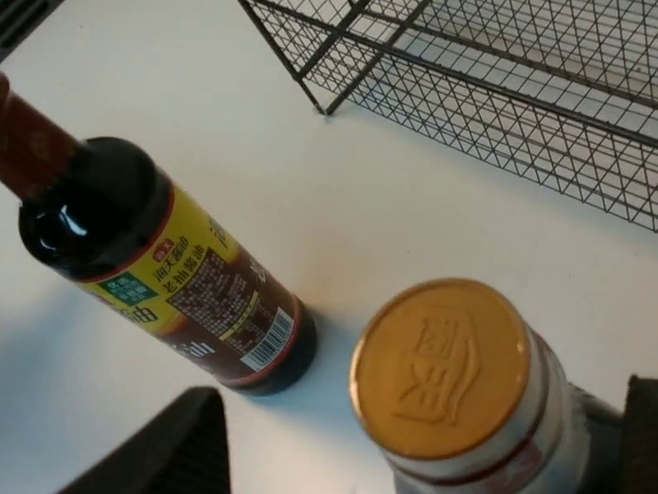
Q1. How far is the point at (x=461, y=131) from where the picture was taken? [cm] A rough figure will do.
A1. 48 cm

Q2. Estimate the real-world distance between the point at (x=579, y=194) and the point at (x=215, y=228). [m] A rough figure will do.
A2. 0.21 m

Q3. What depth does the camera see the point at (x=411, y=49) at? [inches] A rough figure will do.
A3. 22 in

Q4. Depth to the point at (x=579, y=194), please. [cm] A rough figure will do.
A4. 42 cm

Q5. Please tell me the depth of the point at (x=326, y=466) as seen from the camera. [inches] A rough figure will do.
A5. 16 in

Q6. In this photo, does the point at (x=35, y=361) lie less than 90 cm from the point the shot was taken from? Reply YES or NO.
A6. YES

